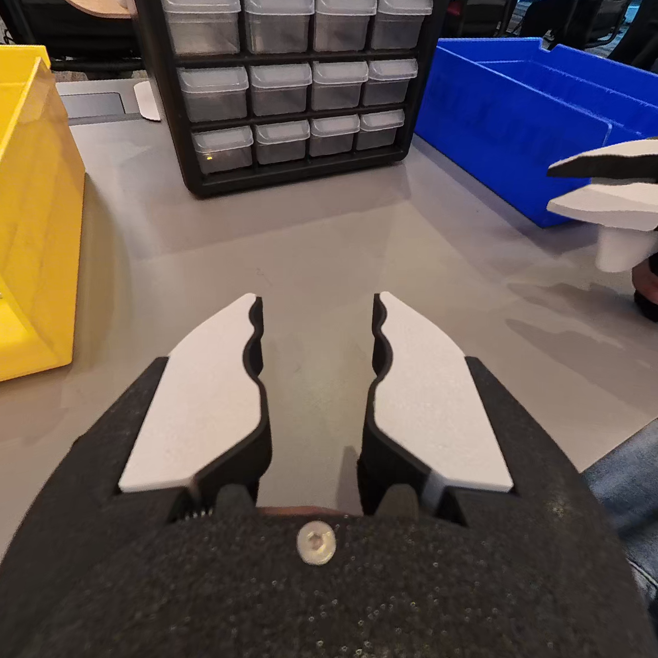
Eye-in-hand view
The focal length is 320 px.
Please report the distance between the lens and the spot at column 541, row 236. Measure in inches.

13.0 in, roughly.

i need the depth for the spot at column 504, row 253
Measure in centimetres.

About 30.8 cm.

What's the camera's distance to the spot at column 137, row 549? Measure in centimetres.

Around 4.9 cm.

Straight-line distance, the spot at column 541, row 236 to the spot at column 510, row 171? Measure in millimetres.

About 81 mm.

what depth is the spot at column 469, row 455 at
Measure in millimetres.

I'd estimate 67 mm.

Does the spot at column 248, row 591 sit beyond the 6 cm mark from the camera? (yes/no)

No

